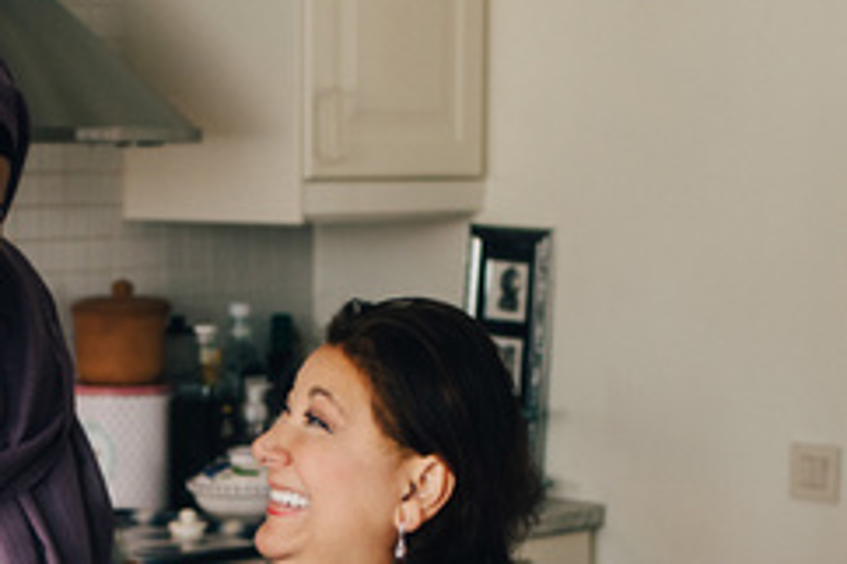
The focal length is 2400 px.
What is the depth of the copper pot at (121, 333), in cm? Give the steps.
Opposite edges: (121, 279), (121, 387)
Actual size ≈ 17.0 cm
Size in the image = 387 − 279 = 108 px
Distance from the camera = focal length × actual size / size in the image = 2400 × 17.0 / 108 = 377.8 cm
